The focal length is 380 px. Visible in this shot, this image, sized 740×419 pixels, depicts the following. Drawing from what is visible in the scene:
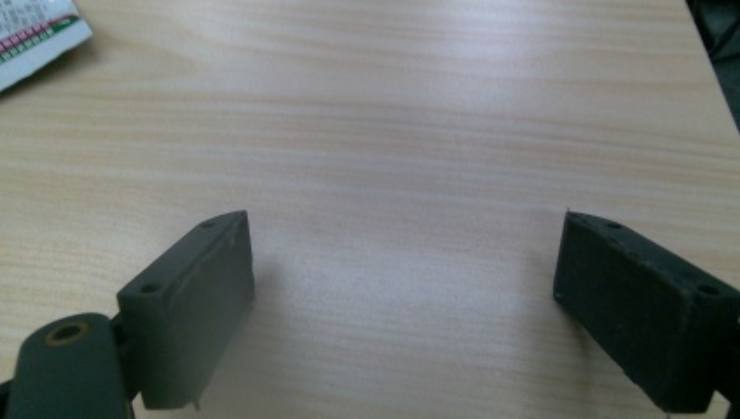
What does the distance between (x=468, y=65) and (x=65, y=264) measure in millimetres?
149

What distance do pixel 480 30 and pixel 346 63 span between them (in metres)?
0.058

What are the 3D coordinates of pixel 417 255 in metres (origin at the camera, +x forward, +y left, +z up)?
(0.110, -0.014, -0.013)

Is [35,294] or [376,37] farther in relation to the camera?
[376,37]

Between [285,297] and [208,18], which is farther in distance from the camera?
[208,18]

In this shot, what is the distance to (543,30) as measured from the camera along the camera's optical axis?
0.155 m

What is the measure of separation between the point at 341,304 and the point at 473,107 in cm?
8.4

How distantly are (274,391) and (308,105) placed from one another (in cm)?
9.2

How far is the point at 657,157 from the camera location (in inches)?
5.00

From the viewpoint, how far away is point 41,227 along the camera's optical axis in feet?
0.370

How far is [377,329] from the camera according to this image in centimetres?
10.1

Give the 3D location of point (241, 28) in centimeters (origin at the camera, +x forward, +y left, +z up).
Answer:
(15.4, 5.2, 7.4)

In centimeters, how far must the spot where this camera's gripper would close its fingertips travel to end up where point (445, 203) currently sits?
1.9

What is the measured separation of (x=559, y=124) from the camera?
0.133 metres

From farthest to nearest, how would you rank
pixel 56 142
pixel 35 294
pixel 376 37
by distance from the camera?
1. pixel 376 37
2. pixel 56 142
3. pixel 35 294

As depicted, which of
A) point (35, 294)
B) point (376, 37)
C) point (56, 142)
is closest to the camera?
point (35, 294)

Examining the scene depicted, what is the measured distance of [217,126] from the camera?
0.429 feet

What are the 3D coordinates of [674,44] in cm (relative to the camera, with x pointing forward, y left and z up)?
(15.2, -12.4, 6.7)

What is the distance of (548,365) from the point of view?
0.320 ft

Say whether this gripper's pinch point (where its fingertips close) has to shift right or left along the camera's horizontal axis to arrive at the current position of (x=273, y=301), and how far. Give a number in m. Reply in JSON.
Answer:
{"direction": "left", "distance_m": 0.035}

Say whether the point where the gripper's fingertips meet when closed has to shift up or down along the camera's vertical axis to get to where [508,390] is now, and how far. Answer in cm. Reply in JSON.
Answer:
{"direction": "down", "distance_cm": 3.7}

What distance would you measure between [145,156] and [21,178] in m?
0.038

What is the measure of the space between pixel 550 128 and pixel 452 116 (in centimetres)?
3.4

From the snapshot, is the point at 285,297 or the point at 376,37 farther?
the point at 376,37

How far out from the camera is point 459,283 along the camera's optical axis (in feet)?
0.350

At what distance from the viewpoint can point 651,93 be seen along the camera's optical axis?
14.0 cm

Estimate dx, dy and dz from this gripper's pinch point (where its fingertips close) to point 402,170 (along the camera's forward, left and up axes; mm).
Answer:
(11, -2, 21)
